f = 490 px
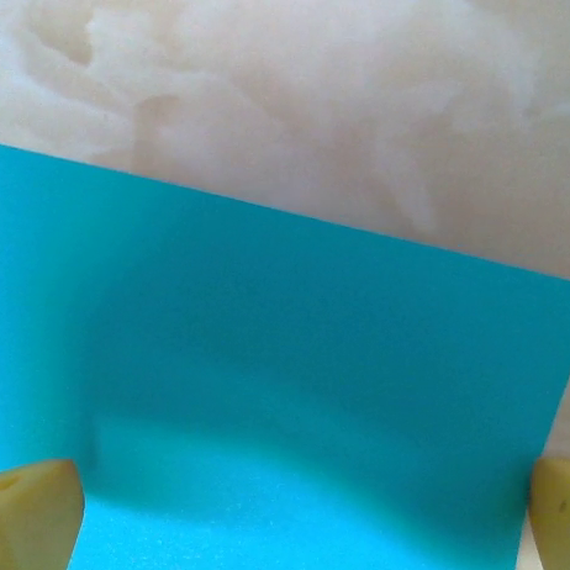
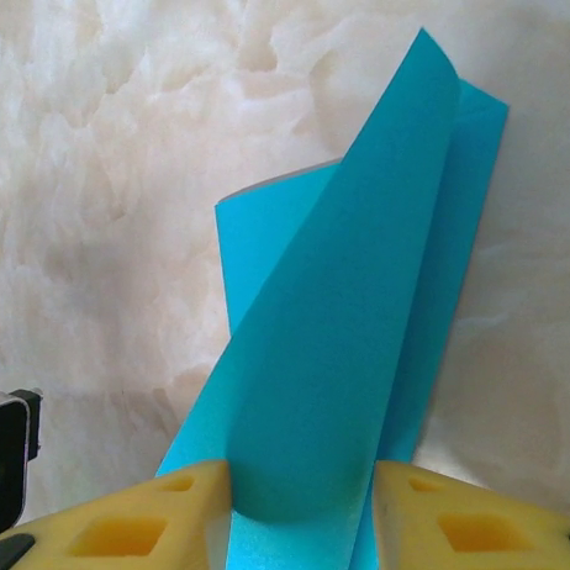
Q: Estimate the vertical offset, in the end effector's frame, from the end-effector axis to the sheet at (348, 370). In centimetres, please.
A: Looks like 2.4 centimeters up.
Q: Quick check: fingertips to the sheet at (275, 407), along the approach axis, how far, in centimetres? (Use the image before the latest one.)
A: Close to 0.9 centimeters.
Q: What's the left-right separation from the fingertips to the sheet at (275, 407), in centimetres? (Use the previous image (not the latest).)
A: Approximately 0.5 centimeters left.
